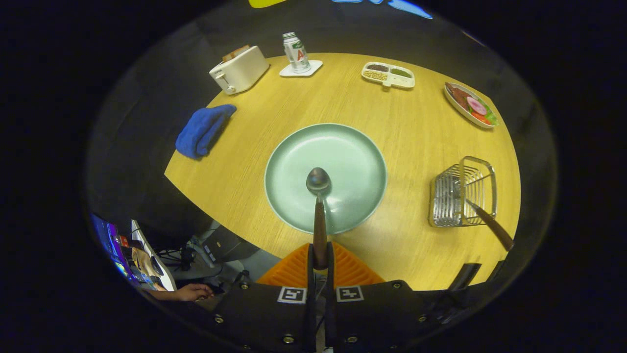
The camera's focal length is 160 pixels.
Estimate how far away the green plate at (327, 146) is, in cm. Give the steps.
Real size ≈ 20.9 cm
Edge pixels: (264, 178), (386, 178)
Apparent size = 386 - 264 = 122 px
Distance from the camera = focal length * real size / apparent size = 160 * 20.9 / 122 = 27.4 cm
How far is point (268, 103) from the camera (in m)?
0.388
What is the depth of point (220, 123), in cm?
36.0
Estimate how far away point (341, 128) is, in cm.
28.0
